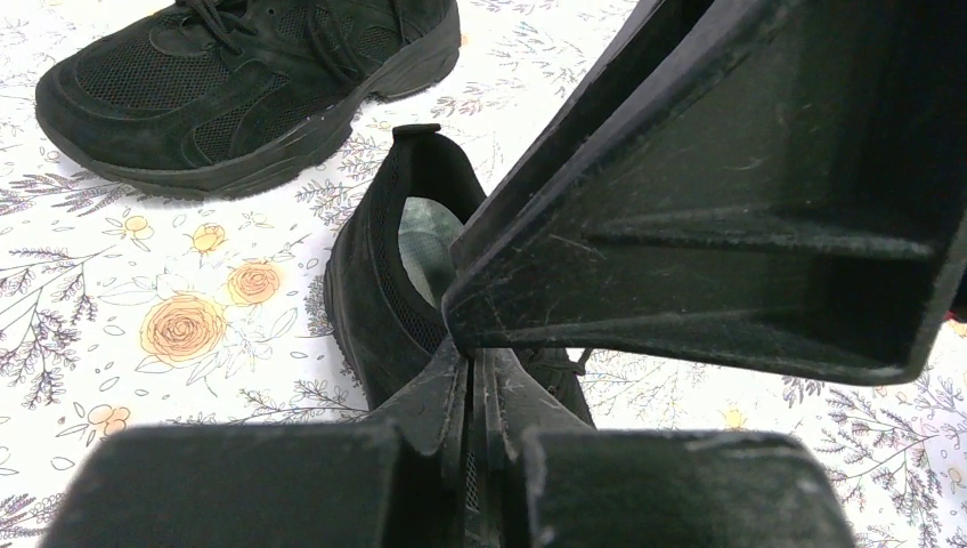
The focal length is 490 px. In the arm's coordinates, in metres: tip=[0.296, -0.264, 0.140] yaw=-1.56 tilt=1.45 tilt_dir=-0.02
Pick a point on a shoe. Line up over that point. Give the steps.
Shoe: pixel (203, 103)
Going straight down, the gripper lands at: (478, 341)
Offset right in the image ≈ -0.135 m
Offset up in the image ≈ 0.149 m
Image right, in the arm's axes = (cos(yaw), sin(yaw)) = (cos(-1.56), sin(-1.56)) = (0.011, -1.000)
Image up, in the arm's axes = (-sin(yaw), cos(yaw)) = (1.000, 0.011)
Move = offset right × image right + offset up × image up = -0.135 × (0.011, -1.000) + 0.149 × (1.000, 0.011) = (0.148, 0.137) m
Target = tip + move = (0.296, -0.264) + (0.148, 0.137) = (0.444, -0.127) m
Length of the move = √(0.148² + 0.137²) = 0.202 m
Lined up before the move (within 0.02 m)? 0.202 ≥ 0.02, so no
